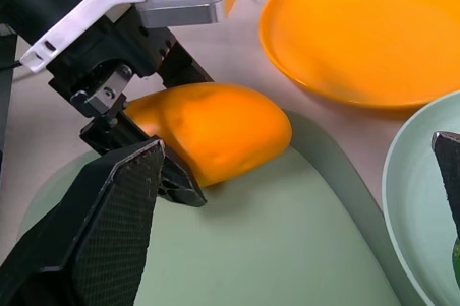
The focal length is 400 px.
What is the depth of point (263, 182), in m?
0.25
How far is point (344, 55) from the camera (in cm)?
33.1
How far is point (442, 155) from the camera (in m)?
0.10
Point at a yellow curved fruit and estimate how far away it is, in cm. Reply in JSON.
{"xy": [225, 128], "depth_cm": 21.6}
